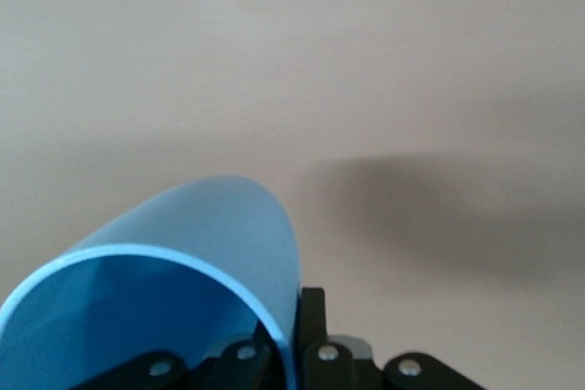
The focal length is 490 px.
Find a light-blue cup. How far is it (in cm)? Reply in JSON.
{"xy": [179, 276], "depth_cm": 21.3}
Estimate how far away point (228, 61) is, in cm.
30.7
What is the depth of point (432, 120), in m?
0.285
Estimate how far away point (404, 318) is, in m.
0.312
